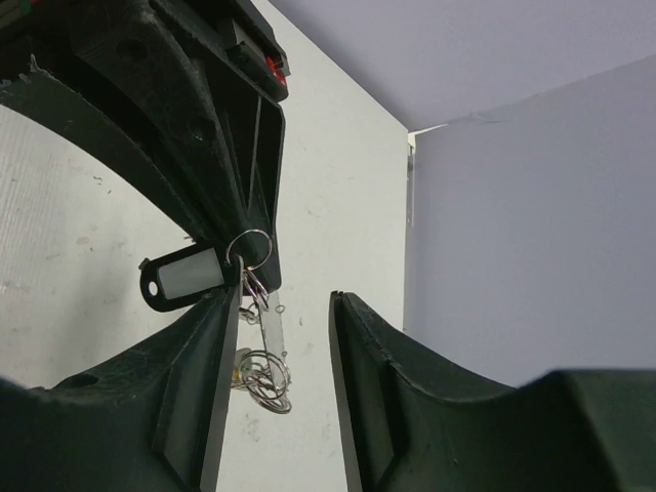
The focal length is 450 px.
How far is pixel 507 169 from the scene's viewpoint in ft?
2.754

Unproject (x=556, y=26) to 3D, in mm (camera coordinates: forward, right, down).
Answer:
(688, 339, -329)

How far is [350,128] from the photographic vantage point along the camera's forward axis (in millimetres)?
777

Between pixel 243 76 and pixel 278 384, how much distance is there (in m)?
0.125

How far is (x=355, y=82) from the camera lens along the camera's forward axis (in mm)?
810

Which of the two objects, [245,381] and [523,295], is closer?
[245,381]

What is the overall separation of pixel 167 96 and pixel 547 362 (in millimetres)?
729

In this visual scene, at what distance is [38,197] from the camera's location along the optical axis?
36.0 cm

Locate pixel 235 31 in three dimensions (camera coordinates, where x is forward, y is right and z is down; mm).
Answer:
(147, -31, -73)

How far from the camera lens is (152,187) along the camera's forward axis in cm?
15.2

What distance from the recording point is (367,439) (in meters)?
0.083

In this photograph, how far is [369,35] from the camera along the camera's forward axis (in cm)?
72.7

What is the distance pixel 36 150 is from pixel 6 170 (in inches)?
1.24

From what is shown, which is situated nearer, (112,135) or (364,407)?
(364,407)

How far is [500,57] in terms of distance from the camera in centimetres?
76.0

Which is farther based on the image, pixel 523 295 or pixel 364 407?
pixel 523 295

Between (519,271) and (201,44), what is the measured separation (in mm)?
743

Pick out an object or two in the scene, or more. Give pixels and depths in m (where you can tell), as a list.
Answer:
- hoop (267, 380)
- labelled tag (188, 277): 0.169 m
